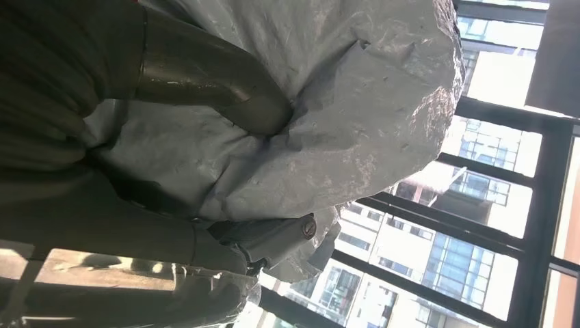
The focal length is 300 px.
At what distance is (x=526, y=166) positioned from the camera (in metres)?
2.48

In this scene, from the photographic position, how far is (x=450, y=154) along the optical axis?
8.633 ft

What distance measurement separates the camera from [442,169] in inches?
102.86

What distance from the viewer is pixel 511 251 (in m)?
2.30

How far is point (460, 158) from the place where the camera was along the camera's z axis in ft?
8.52
